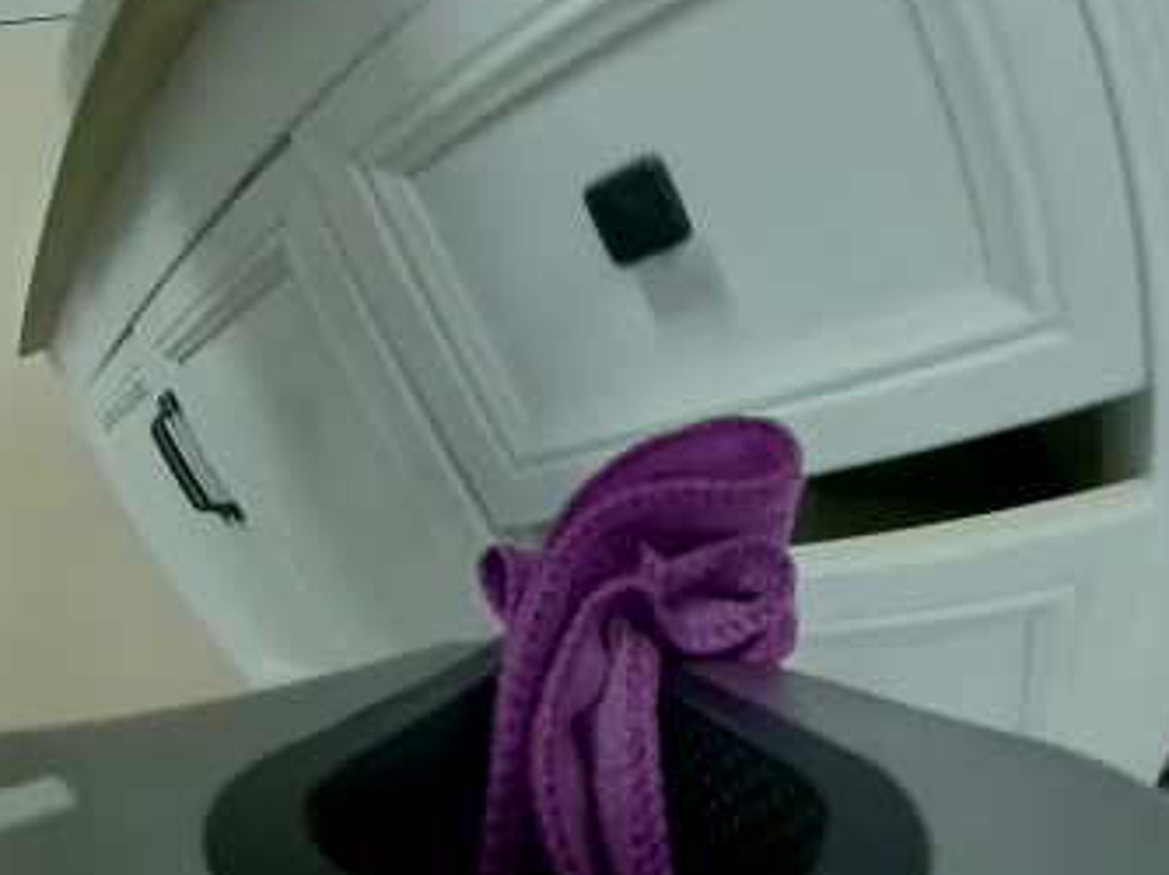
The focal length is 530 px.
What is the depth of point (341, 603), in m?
0.40
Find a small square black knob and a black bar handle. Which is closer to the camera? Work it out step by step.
Small square black knob: pixel (635, 204), depth: about 16.7 cm
Black bar handle: pixel (166, 411), depth: about 38.8 cm
Compare the depths: 16.7 < 38.8
Closer: small square black knob
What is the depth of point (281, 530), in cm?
39.2
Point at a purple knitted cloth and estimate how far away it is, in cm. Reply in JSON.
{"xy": [663, 561], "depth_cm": 9.7}
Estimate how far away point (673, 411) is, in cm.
20.8
